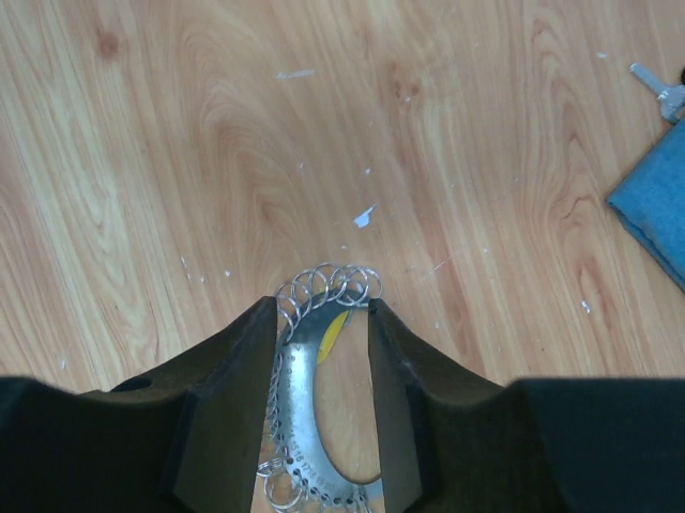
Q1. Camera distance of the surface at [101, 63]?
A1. It's about 9.1 in away.

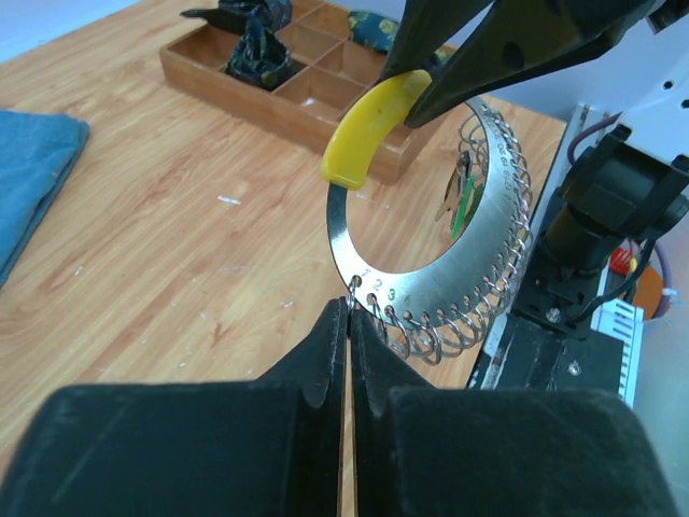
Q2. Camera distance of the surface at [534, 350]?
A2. It's about 14.9 in away.

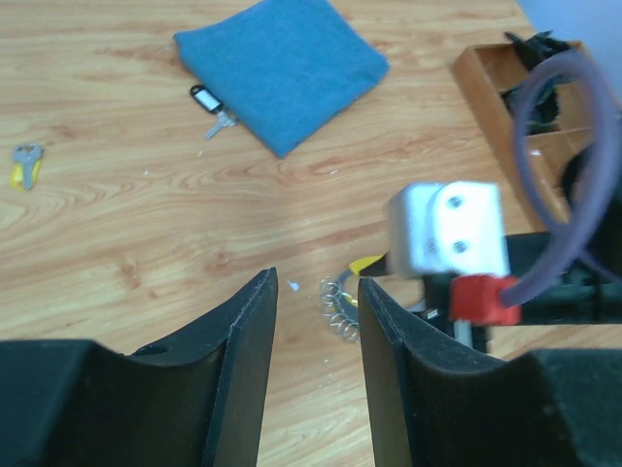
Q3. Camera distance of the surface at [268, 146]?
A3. It's about 18.6 in away.

